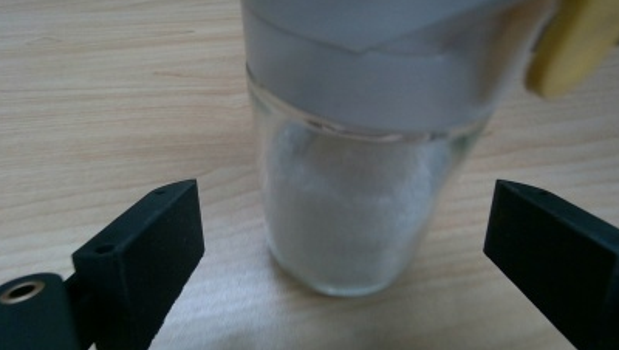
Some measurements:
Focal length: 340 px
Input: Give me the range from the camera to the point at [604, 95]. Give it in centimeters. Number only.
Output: 31.1
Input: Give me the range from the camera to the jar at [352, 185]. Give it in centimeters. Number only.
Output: 11.8
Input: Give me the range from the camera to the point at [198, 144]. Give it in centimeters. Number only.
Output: 23.7
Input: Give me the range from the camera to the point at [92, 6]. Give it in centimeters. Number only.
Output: 38.0
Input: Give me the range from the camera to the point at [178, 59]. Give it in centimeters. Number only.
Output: 31.2
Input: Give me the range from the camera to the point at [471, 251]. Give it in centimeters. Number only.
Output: 19.1
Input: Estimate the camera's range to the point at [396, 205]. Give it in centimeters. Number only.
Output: 12.6
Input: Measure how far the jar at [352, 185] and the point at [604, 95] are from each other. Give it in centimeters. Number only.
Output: 33.3
